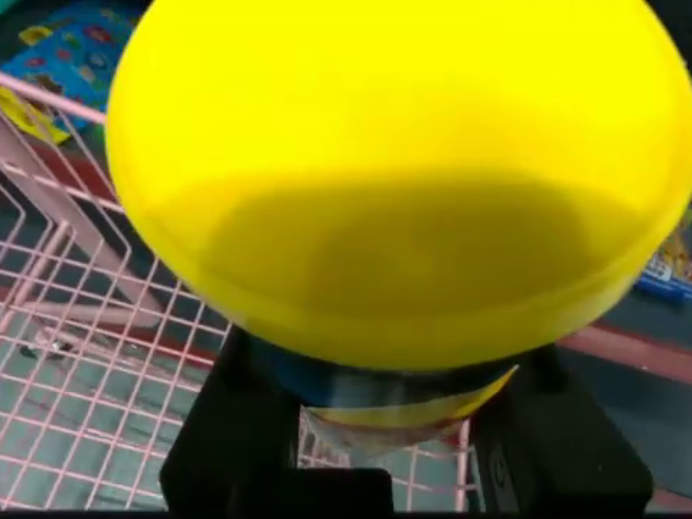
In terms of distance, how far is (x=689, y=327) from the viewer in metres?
0.513

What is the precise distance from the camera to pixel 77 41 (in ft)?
1.643

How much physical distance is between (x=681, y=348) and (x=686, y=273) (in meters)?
0.083

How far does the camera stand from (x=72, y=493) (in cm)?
75.2

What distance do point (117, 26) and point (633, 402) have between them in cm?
102.2

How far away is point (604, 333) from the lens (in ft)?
1.632

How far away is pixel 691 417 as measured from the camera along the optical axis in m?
0.872

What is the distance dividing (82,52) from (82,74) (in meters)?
0.033

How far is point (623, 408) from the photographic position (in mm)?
857

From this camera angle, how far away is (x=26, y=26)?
545 millimetres

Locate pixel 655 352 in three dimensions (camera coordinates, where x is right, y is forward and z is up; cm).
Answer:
(33.4, 49.9, -10.1)

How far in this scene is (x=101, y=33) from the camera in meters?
0.520

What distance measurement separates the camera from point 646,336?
49.9 centimetres

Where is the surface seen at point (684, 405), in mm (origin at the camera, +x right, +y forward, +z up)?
(645, 880, -280)

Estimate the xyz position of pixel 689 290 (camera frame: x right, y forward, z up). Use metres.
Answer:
(0.375, 0.506, -0.034)
